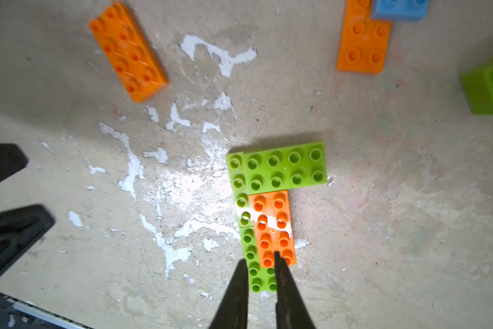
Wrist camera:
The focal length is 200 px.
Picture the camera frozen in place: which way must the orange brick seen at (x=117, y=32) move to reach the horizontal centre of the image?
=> right
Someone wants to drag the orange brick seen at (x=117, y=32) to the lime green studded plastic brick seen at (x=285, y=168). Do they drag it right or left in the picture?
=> right
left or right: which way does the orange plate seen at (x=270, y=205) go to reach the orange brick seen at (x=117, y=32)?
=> left
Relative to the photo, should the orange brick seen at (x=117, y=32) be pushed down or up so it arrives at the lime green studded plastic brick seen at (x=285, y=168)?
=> down
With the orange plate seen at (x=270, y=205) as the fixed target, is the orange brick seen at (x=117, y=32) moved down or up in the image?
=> down
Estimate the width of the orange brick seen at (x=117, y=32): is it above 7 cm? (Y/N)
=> N
